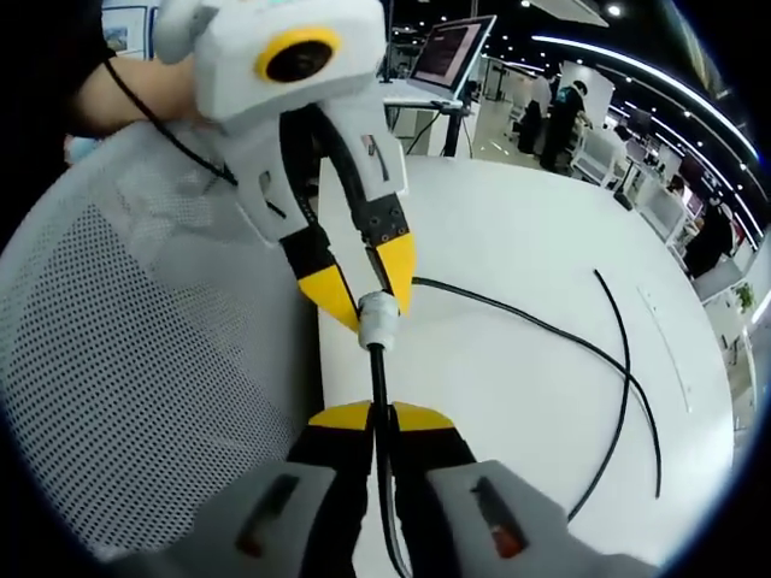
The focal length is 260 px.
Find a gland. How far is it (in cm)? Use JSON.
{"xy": [377, 316], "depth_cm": 12.5}
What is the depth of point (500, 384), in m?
0.211
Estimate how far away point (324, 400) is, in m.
0.197
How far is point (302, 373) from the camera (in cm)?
21.7
